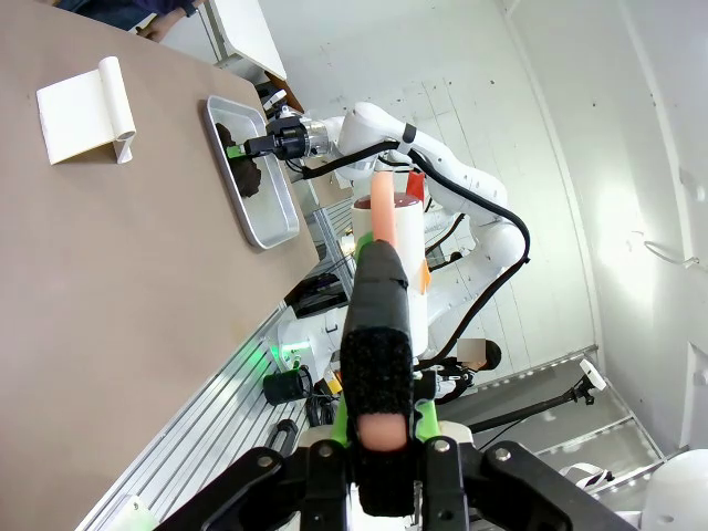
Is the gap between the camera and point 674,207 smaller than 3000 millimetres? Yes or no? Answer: yes
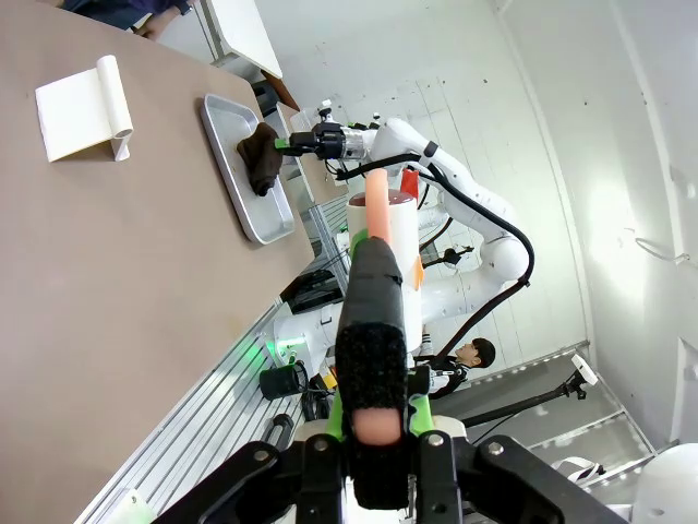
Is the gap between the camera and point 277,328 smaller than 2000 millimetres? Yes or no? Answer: yes
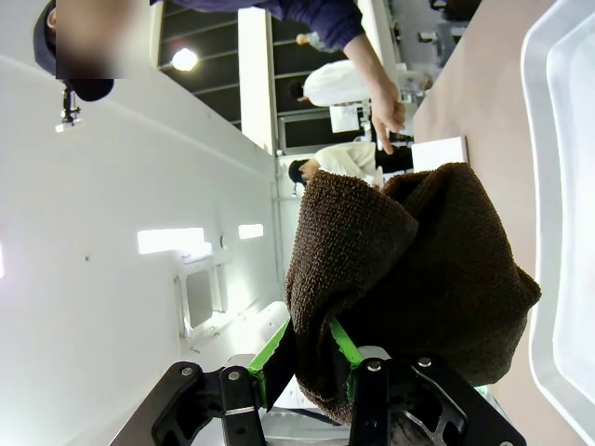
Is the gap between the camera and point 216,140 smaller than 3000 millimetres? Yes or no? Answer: no
